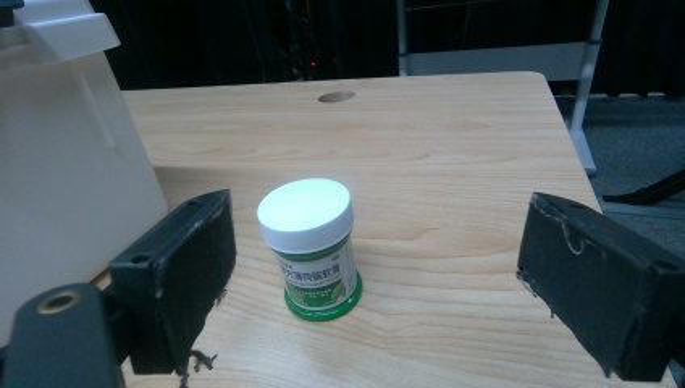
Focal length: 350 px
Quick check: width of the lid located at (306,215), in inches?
1.5 inches wide.

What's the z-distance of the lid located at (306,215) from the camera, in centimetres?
The depth is 14.3 centimetres.

